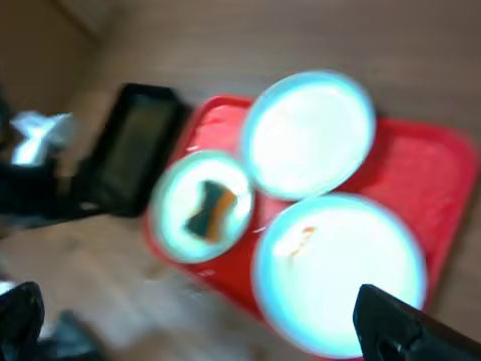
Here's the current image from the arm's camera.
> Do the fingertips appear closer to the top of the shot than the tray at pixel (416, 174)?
No.
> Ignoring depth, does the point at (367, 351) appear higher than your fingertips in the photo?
No.
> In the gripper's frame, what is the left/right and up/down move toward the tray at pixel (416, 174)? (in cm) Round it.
Move the gripper 26 cm to the right and 8 cm down.
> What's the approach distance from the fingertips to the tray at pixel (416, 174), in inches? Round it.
That'd be 11 in.
